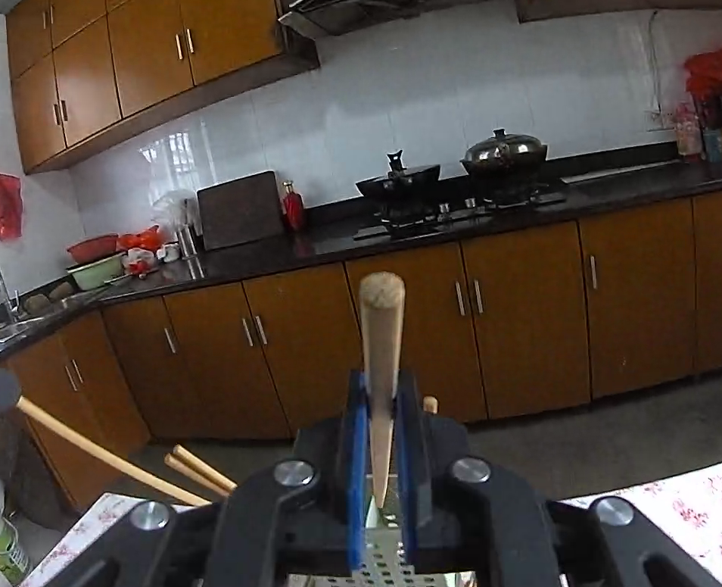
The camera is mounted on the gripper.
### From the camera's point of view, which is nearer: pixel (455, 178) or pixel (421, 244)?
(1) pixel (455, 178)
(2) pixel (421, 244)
(2) pixel (421, 244)

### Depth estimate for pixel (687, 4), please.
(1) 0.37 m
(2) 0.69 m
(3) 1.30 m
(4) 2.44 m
(3) 1.30 m

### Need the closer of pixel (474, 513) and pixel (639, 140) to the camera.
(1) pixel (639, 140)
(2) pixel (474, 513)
(2) pixel (474, 513)

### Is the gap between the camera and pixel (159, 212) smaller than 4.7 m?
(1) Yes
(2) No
(1) Yes

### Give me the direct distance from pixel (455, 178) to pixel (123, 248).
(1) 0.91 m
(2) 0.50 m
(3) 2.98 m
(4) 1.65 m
(4) 1.65 m

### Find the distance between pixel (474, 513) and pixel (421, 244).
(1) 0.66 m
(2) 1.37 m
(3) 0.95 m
(2) 1.37 m

